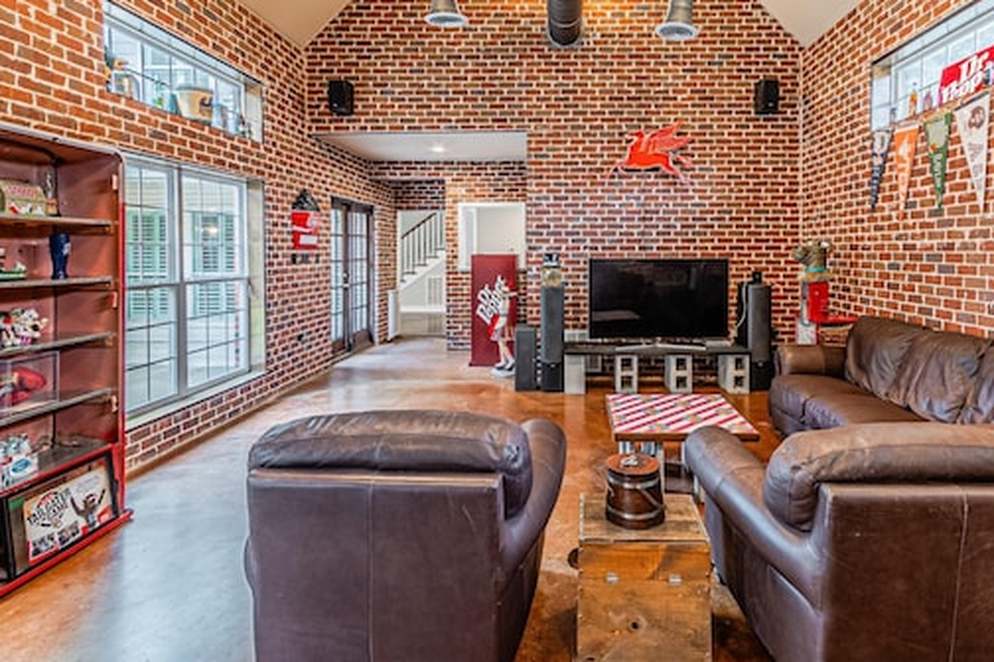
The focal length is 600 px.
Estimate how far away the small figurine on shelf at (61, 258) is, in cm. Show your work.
Edges: (59, 232), (62, 279)
True span ≈ 22.9 cm
Span in pixels = √((62 - 59)² + (279 - 232)²) = 47 px
Distance from the camera = focal length · true span / span in pixels = 600 · 22.9 / 47 = 292.3 cm
